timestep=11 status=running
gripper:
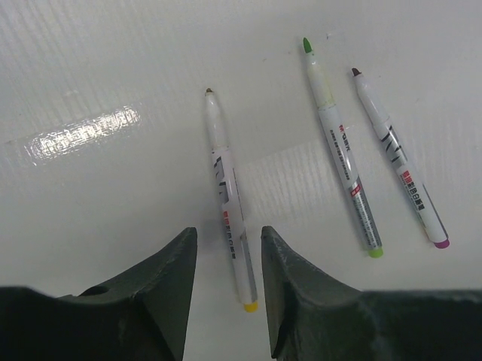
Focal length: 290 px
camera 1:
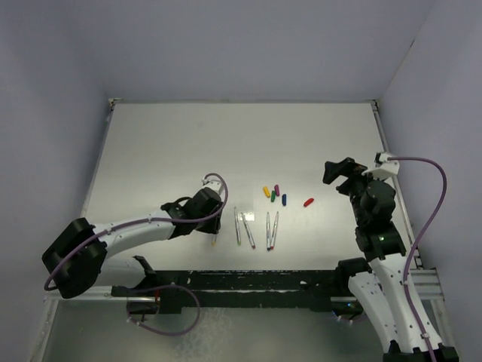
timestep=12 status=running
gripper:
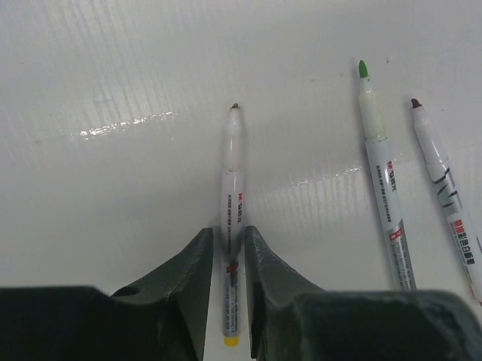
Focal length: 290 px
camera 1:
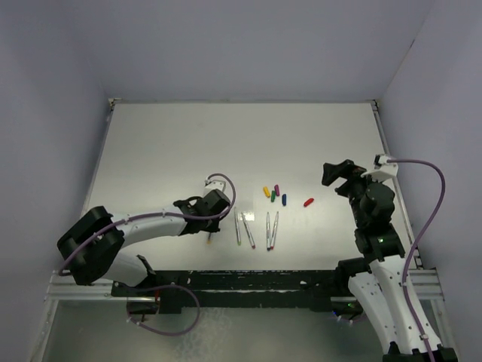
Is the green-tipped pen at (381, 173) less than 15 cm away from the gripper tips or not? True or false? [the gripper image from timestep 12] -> true
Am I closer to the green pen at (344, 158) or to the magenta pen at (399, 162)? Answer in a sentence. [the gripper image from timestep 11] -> Considering the green pen at (344, 158) and the magenta pen at (399, 162), the one nearest the gripper tips turns out to be the green pen.
